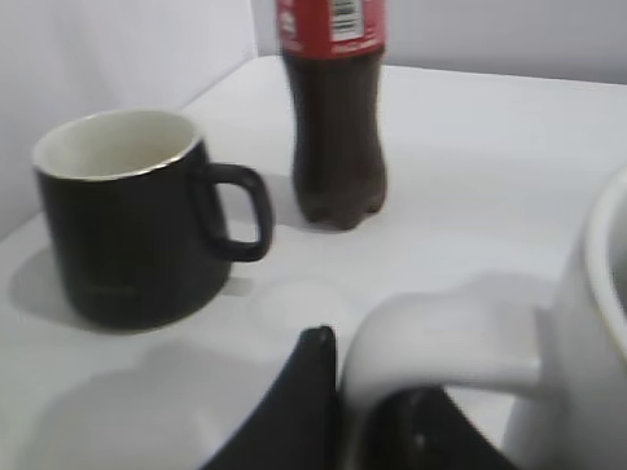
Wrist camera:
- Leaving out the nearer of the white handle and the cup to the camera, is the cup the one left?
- yes
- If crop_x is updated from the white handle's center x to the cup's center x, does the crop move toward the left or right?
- left
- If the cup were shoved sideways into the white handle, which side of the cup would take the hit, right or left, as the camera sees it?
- right
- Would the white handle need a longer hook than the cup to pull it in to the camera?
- no
